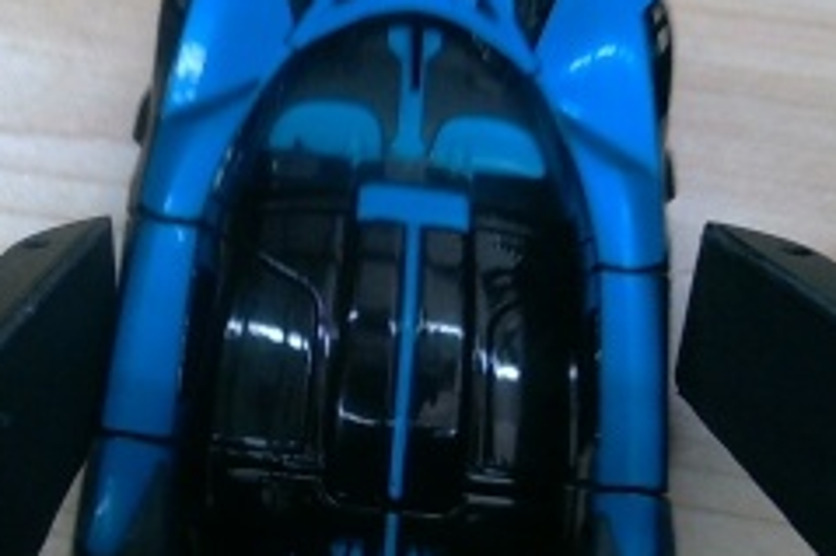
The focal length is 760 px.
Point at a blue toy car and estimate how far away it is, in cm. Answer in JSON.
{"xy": [372, 477], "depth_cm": 7.3}
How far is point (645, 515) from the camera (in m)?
0.072
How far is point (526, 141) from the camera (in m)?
0.083
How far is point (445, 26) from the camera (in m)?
0.086
